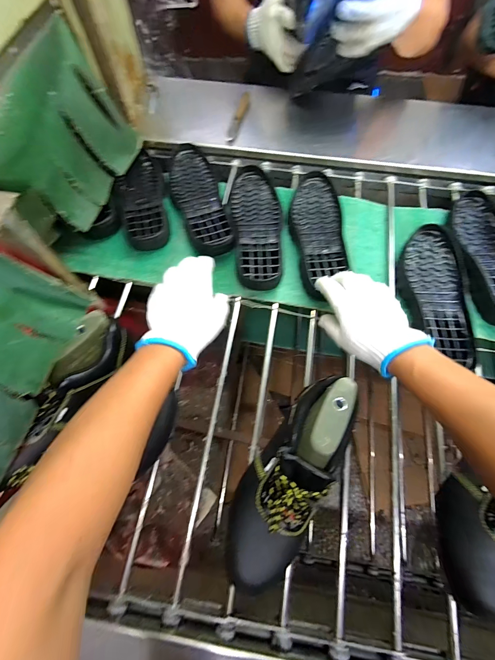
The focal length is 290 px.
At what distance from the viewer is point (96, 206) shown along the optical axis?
1.834 feet

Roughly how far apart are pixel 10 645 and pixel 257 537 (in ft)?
0.84

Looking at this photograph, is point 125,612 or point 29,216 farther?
point 29,216

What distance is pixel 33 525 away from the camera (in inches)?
7.62

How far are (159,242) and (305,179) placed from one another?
33.1 cm

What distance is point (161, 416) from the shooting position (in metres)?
0.42

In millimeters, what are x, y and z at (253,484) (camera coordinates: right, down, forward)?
(8, 208, 391)

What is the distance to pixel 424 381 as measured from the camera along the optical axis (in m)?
0.32

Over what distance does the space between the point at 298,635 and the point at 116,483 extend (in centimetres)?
32.2

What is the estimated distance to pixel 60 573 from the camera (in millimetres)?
189

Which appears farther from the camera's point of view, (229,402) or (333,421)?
(229,402)

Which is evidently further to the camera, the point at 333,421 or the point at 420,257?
the point at 420,257

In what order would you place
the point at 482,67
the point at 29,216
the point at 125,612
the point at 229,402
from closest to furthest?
the point at 125,612
the point at 29,216
the point at 229,402
the point at 482,67

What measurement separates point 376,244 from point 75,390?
1.913 feet

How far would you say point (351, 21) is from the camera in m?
0.46

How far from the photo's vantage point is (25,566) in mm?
181

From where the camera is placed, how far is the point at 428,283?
0.53 meters

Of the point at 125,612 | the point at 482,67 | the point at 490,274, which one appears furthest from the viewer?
the point at 482,67

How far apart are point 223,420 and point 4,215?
0.54m

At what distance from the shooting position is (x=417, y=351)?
0.34 metres

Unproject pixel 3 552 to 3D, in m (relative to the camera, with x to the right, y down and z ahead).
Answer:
(-0.152, 0.139, 0.182)

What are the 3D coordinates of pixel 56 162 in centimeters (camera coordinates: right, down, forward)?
(-32.4, -28.3, 49.4)

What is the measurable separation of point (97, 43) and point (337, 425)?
77.0 centimetres
